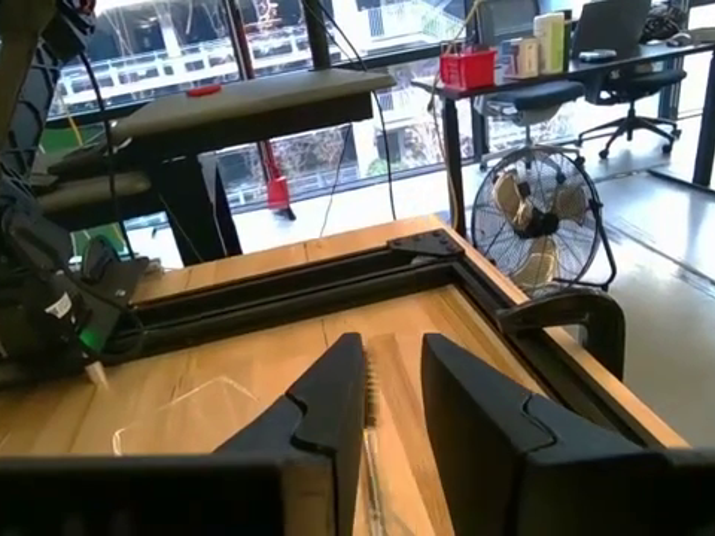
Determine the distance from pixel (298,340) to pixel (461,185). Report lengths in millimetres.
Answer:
2022 millimetres
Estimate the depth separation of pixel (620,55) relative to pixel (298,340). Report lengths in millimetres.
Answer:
1702 millimetres
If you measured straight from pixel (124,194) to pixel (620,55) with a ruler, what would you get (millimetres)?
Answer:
2179 millimetres
